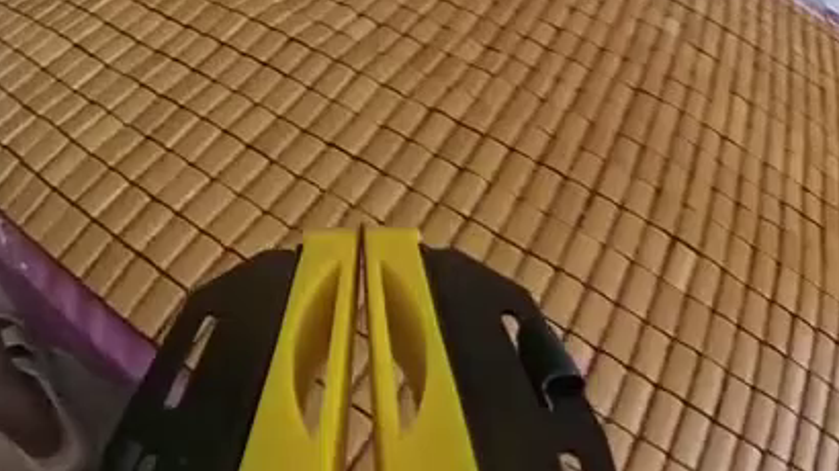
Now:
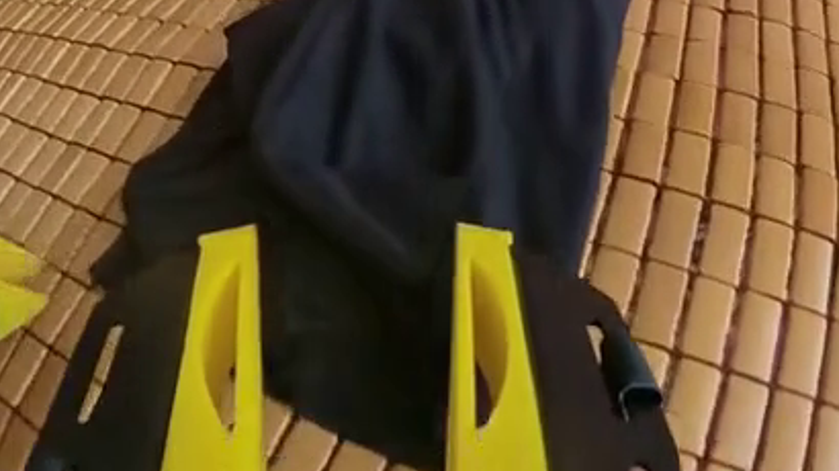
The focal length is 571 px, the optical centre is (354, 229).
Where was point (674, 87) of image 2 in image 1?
[588, 126]
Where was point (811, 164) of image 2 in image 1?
[665, 190]
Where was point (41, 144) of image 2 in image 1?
[128, 47]
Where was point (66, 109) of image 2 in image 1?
[153, 26]
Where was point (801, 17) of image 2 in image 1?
[688, 106]
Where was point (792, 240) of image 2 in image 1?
[641, 228]
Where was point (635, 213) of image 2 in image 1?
[544, 188]
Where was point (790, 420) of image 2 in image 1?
[622, 326]
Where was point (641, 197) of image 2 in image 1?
[550, 180]
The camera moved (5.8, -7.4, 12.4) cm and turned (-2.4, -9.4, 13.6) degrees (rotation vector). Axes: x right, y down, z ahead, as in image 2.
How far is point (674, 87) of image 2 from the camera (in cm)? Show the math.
Match in image 1: (588, 126)
Lens distortion: too large to triangulate
Depth ≈ 26.2 cm
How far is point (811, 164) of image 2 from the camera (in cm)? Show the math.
Match in image 1: (665, 190)
Lens distortion: too large to triangulate
Depth ≈ 22.3 cm
